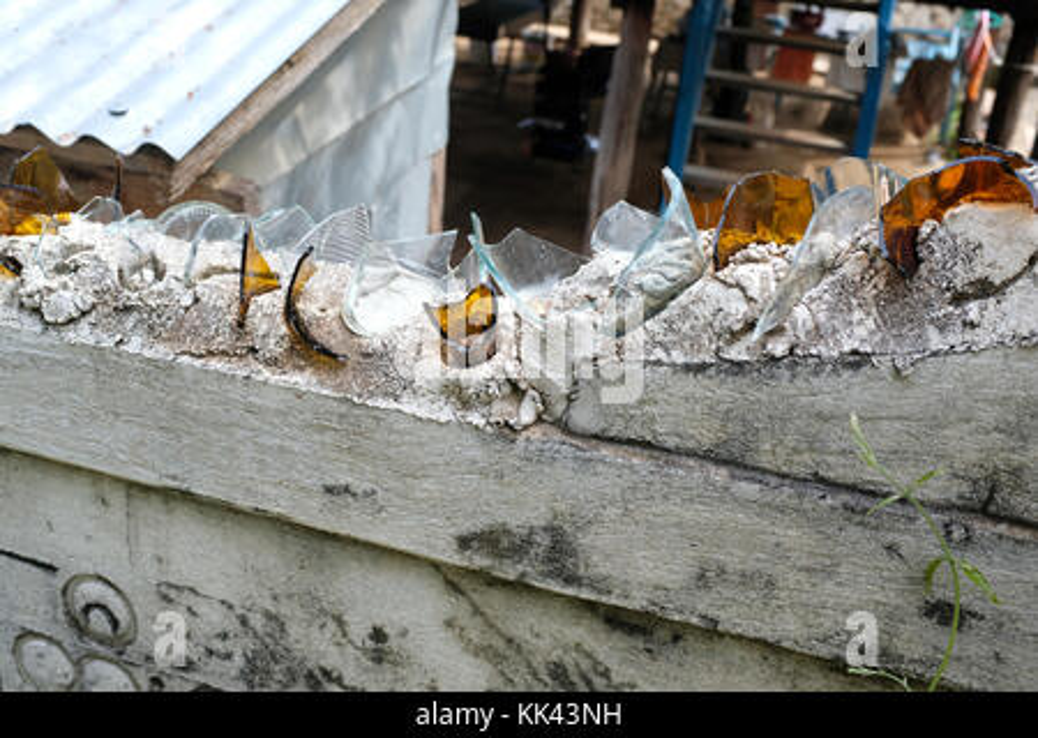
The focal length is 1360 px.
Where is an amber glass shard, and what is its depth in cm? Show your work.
Pixel: (296, 312)
Endpoints: (296, 264), (314, 354)
Apparent size = √((314 - 296)² + (354 - 264)²) = 92 px
Real size ≈ 6.2 cm
Depth = focal length · real size / apparent size = 1360 · 6.2 / 92 = 91.7 cm
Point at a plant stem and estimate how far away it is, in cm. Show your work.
Pixel: (956, 589)
Endpoints: (909, 492), (935, 690)
Apparent size = √((935 - 909)² + (690 - 492)²) = 200 px
Real size ≈ 12.1 cm
Depth = focal length · real size / apparent size = 1360 · 12.1 / 200 = 82.3 cm
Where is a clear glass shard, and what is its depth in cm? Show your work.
Pixel: (656, 259)
Endpoints: (619, 335), (683, 187)
Apparent size = √((683 - 619)² + (335 - 187)²) = 161 px
Real size ≈ 10.4 cm
Depth = focal length · real size / apparent size = 1360 · 10.4 / 161 = 87.9 cm
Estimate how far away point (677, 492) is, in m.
0.866
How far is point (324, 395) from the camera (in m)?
0.899
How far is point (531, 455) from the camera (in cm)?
88.3
